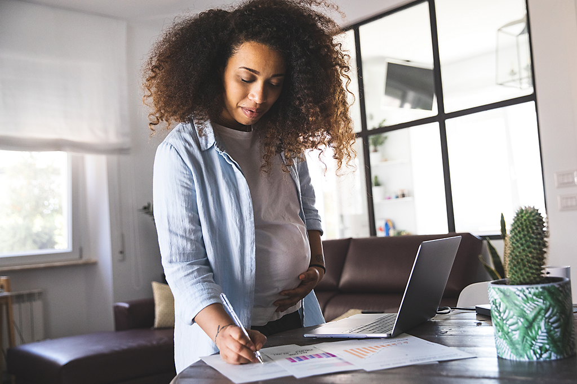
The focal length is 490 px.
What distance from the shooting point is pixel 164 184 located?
106 cm

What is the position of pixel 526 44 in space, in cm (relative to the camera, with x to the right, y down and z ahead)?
(173, -108, 359)

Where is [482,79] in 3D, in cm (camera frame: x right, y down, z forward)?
(154, -90, 390)

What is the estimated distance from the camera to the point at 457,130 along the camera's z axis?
157 inches

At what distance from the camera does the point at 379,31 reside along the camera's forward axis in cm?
451

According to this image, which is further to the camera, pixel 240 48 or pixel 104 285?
pixel 104 285

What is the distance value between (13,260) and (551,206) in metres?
4.09

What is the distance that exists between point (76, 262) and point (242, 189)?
361 centimetres

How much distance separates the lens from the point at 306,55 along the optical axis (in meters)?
1.28

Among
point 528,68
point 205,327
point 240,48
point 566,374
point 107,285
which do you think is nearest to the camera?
point 566,374

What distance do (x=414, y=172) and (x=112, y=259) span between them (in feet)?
9.18

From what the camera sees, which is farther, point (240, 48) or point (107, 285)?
point (107, 285)

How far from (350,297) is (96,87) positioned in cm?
285

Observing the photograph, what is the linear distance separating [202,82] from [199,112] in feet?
0.28

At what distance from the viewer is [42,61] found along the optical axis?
4.08 metres

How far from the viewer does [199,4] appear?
14.0ft

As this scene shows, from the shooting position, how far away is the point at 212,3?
4.25 metres

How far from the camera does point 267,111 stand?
1360mm

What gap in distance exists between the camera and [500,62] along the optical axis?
3.84 meters

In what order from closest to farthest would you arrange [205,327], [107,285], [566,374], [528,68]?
[566,374], [205,327], [528,68], [107,285]

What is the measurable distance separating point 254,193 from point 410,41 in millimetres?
3592

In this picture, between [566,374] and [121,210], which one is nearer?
[566,374]

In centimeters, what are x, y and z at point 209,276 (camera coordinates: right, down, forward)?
(-16, 18, 102)
